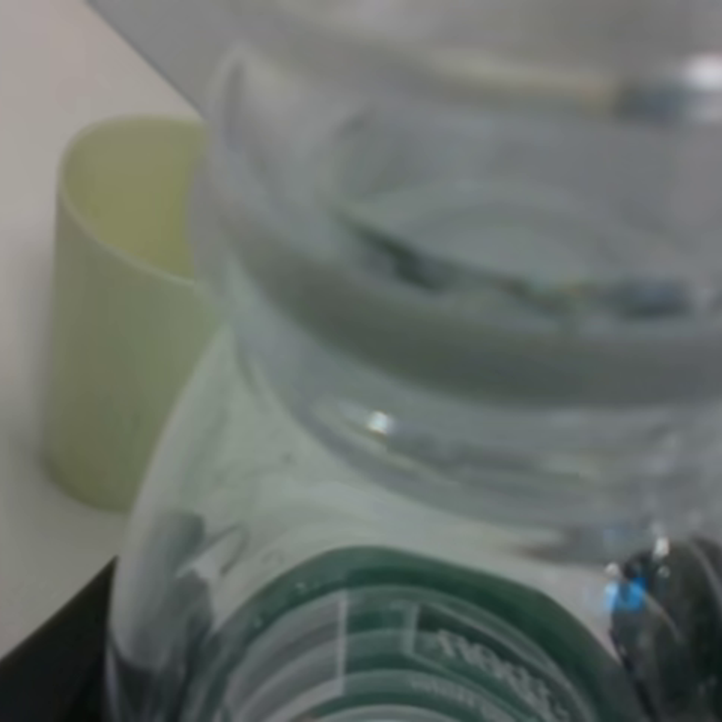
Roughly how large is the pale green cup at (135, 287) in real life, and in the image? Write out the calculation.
Actual span ≈ 12.7 cm
Edge pixels: (125, 508), (144, 117)
Span in pixels = √((144 − 125)² + (508 − 117)²) = 391 px
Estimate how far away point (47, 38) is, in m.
0.52
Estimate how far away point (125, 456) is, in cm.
28.6
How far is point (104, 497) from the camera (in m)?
0.29
